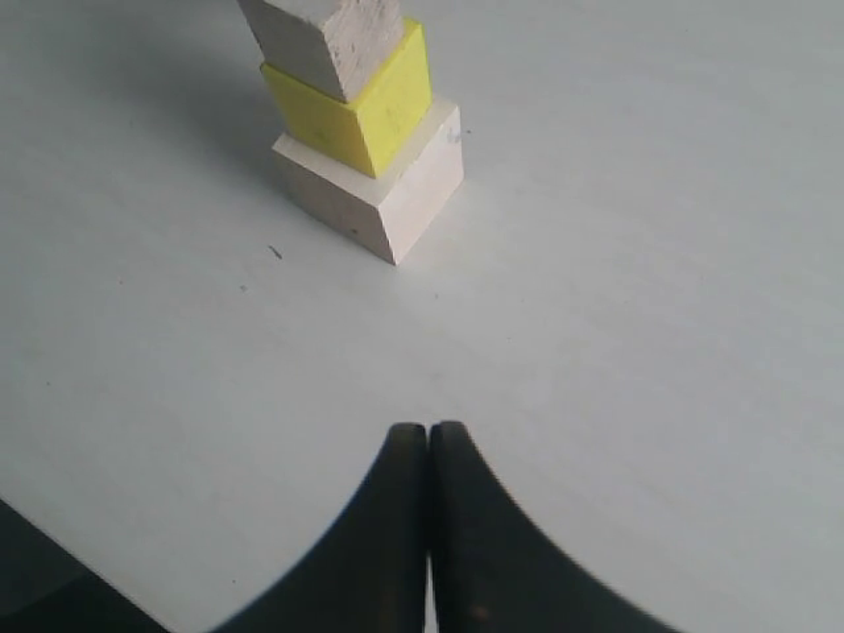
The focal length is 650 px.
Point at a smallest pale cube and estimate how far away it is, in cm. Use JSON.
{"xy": [385, 211], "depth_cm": 36.6}
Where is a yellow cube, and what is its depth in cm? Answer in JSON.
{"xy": [361, 132], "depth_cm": 32.3}
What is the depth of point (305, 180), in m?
0.391
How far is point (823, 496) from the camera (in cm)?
35.1
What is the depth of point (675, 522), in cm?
35.3
